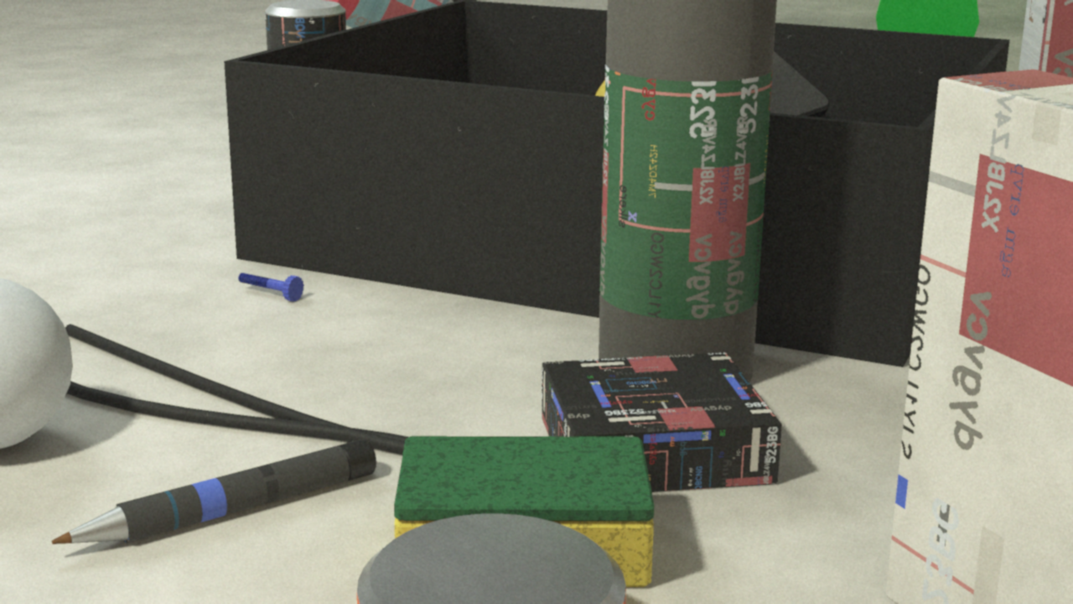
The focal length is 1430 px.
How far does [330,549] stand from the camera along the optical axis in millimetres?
534

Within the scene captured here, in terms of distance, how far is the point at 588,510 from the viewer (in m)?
0.499

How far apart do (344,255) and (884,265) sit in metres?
0.312

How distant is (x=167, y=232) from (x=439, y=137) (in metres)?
0.232

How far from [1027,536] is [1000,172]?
0.112 meters

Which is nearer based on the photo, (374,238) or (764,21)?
(764,21)

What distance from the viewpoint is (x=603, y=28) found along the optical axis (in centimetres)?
103.8

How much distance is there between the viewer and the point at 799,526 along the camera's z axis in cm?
55.5

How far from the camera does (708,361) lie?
2.100 feet

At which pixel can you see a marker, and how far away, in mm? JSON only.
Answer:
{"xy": [226, 494], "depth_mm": 551}

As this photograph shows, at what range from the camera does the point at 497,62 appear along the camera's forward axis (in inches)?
42.59

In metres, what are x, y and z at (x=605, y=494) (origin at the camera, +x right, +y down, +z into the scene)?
(0.025, 0.068, 0.508)

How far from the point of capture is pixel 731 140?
24.92 inches

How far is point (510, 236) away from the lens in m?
0.782

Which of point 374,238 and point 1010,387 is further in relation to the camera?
point 374,238

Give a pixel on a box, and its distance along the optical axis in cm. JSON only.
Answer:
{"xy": [670, 415], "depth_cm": 58.4}

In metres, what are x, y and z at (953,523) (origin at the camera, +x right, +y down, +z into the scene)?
(0.137, 0.072, 0.469)

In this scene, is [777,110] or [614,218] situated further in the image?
[777,110]

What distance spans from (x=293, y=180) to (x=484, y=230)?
125 millimetres
